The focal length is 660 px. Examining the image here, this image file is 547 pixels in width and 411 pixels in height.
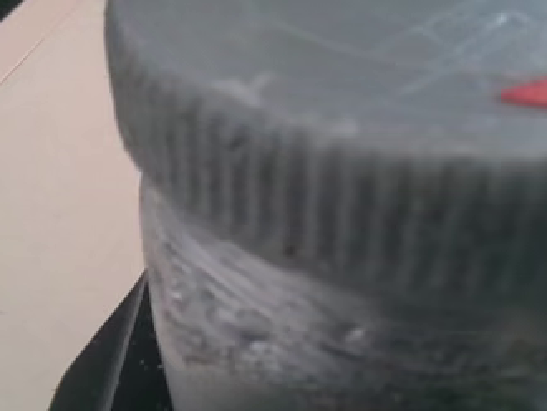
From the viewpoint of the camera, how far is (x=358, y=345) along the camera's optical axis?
0.055 meters

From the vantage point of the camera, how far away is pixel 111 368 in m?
0.067

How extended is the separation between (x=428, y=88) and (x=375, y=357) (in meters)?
0.023

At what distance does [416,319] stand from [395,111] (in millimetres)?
17

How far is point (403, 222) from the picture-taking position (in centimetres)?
4.8

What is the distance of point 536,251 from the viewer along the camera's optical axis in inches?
1.88

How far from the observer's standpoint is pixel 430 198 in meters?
0.046

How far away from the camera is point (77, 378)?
0.066 metres

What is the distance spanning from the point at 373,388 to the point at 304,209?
1.7 cm

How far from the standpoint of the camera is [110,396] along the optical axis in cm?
6.4

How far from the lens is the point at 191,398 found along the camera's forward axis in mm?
59

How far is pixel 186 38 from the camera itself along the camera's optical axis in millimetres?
55

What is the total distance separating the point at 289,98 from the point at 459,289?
2.0 cm

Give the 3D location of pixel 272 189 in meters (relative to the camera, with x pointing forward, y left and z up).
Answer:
(0.050, 0.000, 0.001)

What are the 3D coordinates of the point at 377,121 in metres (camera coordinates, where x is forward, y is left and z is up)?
(0.046, -0.007, 0.006)

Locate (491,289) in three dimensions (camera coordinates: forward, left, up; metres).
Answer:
(0.050, -0.017, -0.007)
